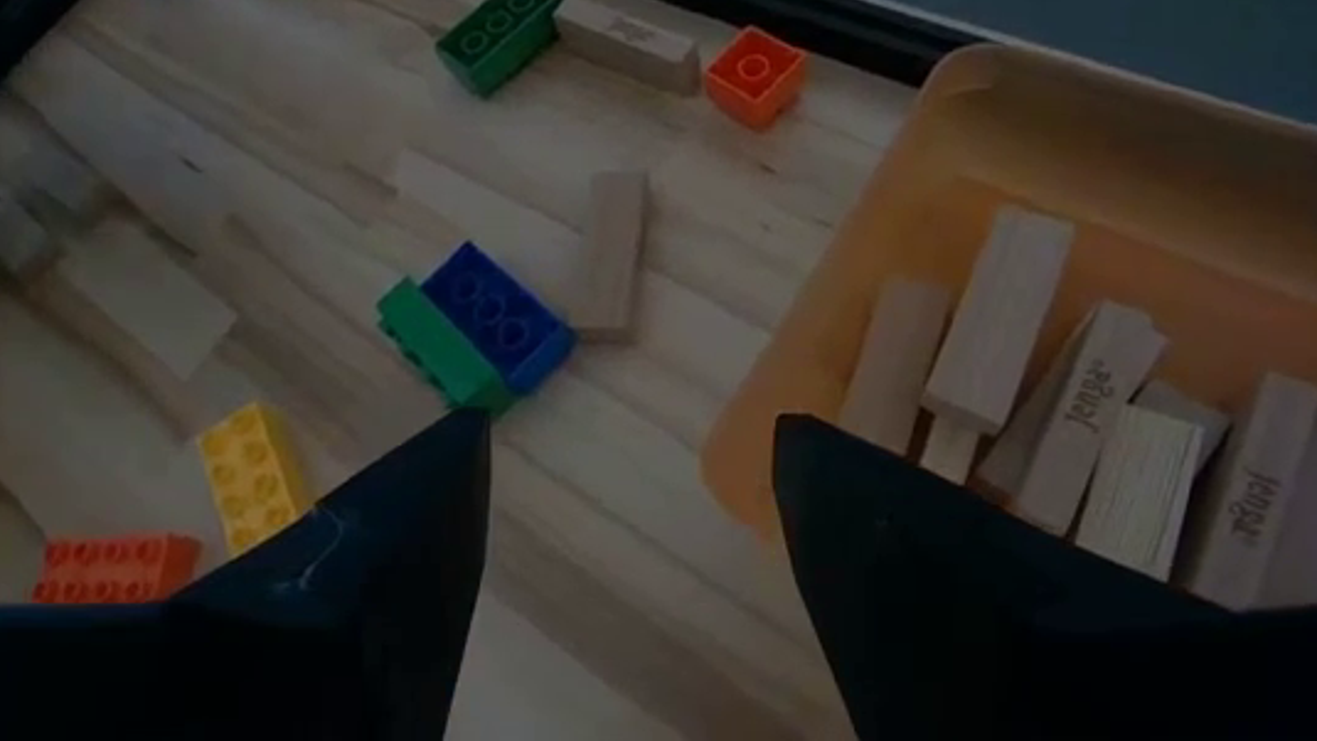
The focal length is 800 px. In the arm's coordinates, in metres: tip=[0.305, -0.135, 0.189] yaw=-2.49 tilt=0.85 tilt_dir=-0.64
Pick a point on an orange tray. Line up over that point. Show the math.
Orange tray: at (1195, 185)
Spot straight below the gripper: (770, 591)
Offset right in the picture: about 0.162 m
Offset up in the picture: about 0.127 m
Picture right, in the arm's axes = (cos(yaw), sin(yaw)) = (cos(-2.49), sin(-2.49)) = (-0.795, -0.606)
Picture up, in the arm's axes = (-sin(yaw), cos(yaw)) = (0.606, -0.795)
Move = offset right * picture right + offset up * picture up = 0.162 * (-0.795, -0.606) + 0.127 * (0.606, -0.795) = (-0.052, -0.199) m
New position = tip + move = (0.305, -0.135) + (-0.052, -0.199) = (0.253, -0.334) m
Distance to move = sqrt((-0.052)^2 + (-0.199)^2) = 0.206 m
Already lined up (within 0.02 m)? 0.206 >= 0.02, so no
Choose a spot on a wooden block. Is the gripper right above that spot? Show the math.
Wooden block: at (971, 387)
Spot straight below the gripper: (770, 591)
Offset right in the picture: about 0.072 m
Offset up in the picture: about 0.055 m
Picture right, in the arm's axes = (cos(yaw), sin(yaw)) = (cos(-2.49), sin(-2.49)) = (-0.795, -0.606)
Picture up, in the arm's axes = (-sin(yaw), cos(yaw)) = (0.606, -0.795)
Move = offset right * picture right + offset up * picture up = 0.072 * (-0.795, -0.606) + 0.055 * (0.606, -0.795) = (-0.024, -0.087) m
New position = tip + move = (0.305, -0.135) + (-0.024, -0.087) = (0.281, -0.222) m
Distance to move = sqrt((-0.024)^2 + (-0.087)^2) = 0.090 m
Lined up (within 0.02 m)? 0.090 >= 0.02, so no
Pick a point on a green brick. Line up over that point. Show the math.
Green brick: at (496, 40)
Spot straight below the gripper: (770, 591)
Offset right in the picture: about -0.105 m
Offset up in the picture: about 0.265 m
Picture right, in the arm's axes = (cos(yaw), sin(yaw)) = (cos(-2.49), sin(-2.49)) = (-0.795, -0.606)
Picture up, in the arm's axes = (-sin(yaw), cos(yaw)) = (0.606, -0.795)
Move = offset right * picture right + offset up * picture up = -0.105 * (-0.795, -0.606) + 0.265 * (0.606, -0.795) = (0.244, -0.147) m
New position = tip + move = (0.305, -0.135) + (0.244, -0.147) = (0.549, -0.282) m
Distance to move = sqrt(0.244^2 + (-0.147)^2) = 0.285 m
Already lined up (within 0.02 m)? 0.285 >= 0.02, so no
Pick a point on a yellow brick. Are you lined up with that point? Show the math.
Yellow brick: at (244, 446)
Spot straight below the gripper: (770, 591)
Offset right in the picture: about -0.209 m
Offset up in the picture: about 0.062 m
Picture right, in the arm's axes = (cos(yaw), sin(yaw)) = (cos(-2.49), sin(-2.49)) = (-0.795, -0.606)
Picture up, in the arm's axes = (-sin(yaw), cos(yaw)) = (0.606, -0.795)
Move = offset right * picture right + offset up * picture up = -0.209 * (-0.795, -0.606) + 0.062 * (0.606, -0.795) = (0.204, 0.077) m
New position = tip + move = (0.305, -0.135) + (0.204, 0.077) = (0.509, -0.058) m
Distance to move = sqrt(0.204^2 + 0.077^2) = 0.218 m
Lined up (within 0.02 m)? 0.218 >= 0.02, so no
